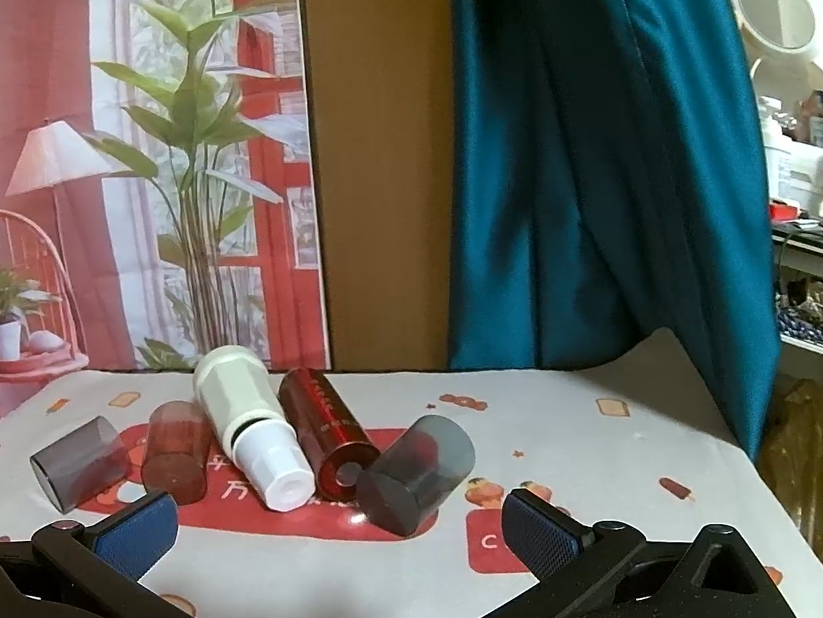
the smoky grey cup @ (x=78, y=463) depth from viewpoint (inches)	17
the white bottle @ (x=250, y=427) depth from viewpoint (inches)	18
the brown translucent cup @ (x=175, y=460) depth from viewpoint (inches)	17
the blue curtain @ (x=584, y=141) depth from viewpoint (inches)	18
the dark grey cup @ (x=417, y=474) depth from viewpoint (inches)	15
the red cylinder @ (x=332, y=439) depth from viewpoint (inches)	18
